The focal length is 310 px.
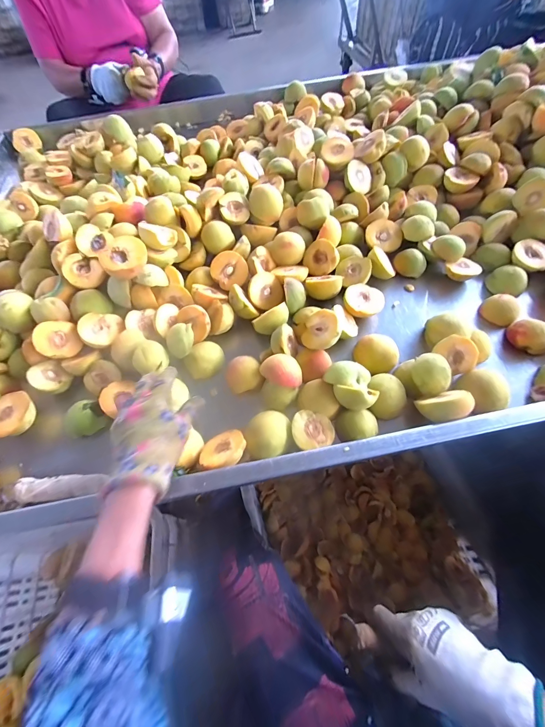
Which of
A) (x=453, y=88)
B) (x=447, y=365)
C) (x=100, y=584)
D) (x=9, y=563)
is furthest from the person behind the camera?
(x=453, y=88)

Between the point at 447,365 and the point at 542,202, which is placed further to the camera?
the point at 542,202

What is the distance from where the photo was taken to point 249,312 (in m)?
0.509

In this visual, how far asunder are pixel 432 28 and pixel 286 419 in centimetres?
147.7

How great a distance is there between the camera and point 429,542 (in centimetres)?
54.2

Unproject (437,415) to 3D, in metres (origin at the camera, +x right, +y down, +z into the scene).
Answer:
(0.208, 0.065, 0.387)

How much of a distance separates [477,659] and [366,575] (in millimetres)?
207

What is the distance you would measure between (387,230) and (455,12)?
40.40 inches

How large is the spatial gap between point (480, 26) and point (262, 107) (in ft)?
3.316

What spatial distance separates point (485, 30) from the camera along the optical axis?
1.130 m

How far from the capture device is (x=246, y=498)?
0.516 meters

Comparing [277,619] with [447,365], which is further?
[447,365]

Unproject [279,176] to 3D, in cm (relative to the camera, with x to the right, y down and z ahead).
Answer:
(1.4, -38.6, 63.5)

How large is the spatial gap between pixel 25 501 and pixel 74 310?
0.944 ft

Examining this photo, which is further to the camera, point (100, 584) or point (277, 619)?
point (277, 619)

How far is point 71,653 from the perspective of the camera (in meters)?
0.216

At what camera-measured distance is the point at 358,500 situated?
53.9cm

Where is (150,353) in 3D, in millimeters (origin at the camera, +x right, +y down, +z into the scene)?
(-181, -16, 457)

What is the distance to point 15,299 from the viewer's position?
0.499 meters

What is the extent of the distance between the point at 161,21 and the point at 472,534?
5.761ft

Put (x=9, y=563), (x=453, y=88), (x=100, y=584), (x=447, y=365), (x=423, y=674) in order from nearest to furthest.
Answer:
(x=100, y=584)
(x=423, y=674)
(x=447, y=365)
(x=9, y=563)
(x=453, y=88)

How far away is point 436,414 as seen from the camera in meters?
0.387

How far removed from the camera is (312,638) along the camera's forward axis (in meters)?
0.329
